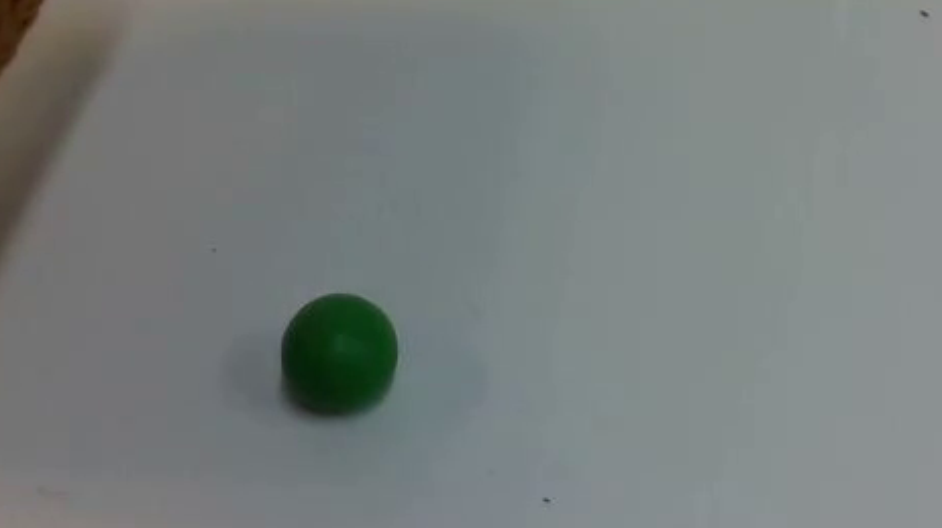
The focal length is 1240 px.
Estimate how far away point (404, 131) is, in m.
0.591
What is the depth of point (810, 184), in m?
0.572
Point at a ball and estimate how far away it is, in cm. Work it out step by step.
Pixel: (339, 353)
Edges: (339, 294), (339, 414)
Span in the image = 414 - 294 = 120 px
Actual span ~ 4.5 cm
Distance from the camera = focal length * actual span / span in the image = 1240 * 4.5 / 120 = 46.5 cm
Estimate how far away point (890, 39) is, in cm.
64.7
